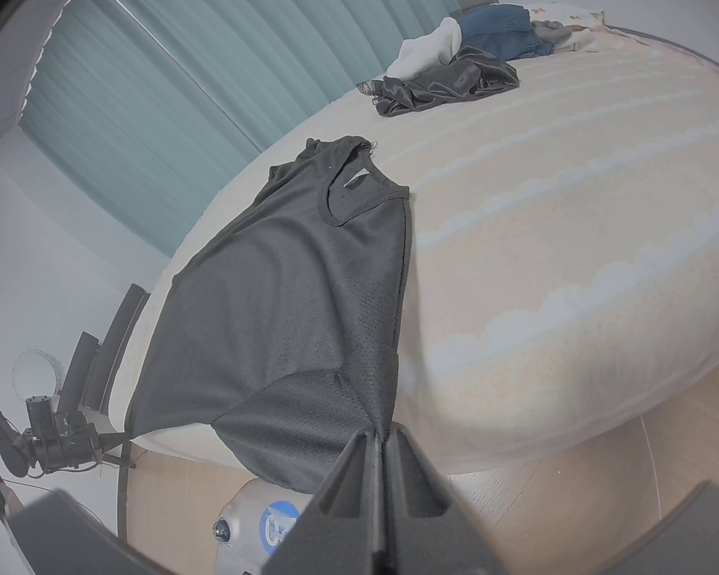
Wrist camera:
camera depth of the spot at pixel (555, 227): 10 cm
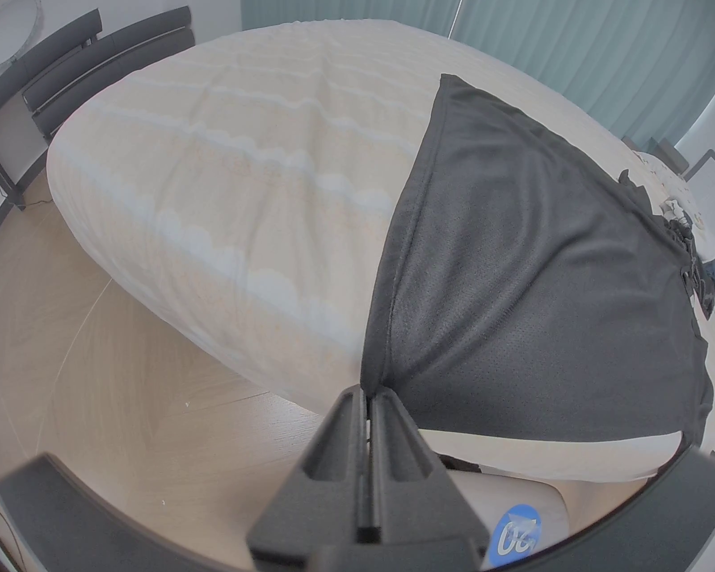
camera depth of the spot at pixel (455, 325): 11 cm
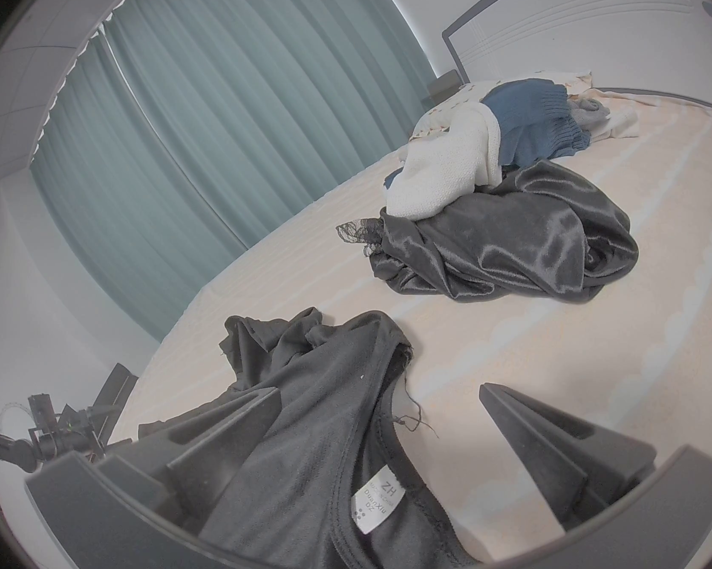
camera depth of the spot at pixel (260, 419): 8 cm
